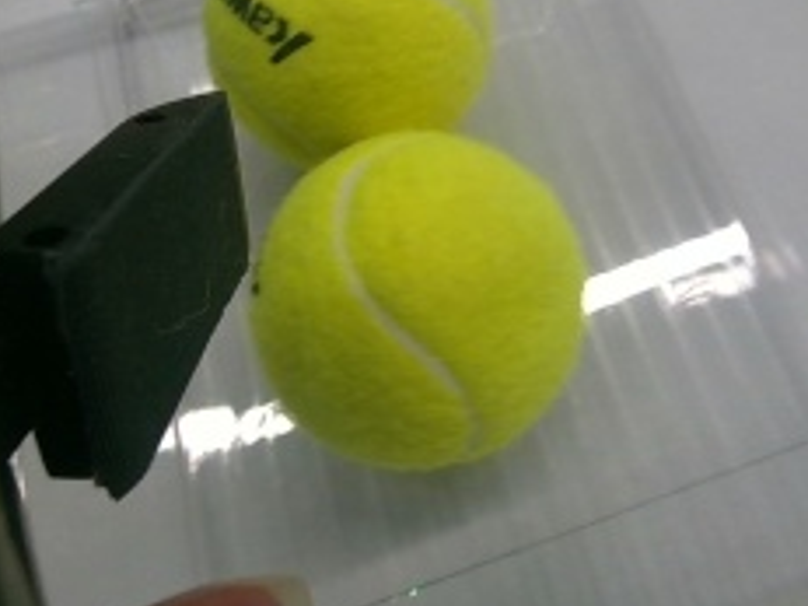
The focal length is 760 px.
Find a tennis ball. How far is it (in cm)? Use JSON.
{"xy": [417, 317], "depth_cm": 13.1}
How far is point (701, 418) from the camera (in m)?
0.182
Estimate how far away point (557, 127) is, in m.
0.215
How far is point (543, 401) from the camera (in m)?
0.149
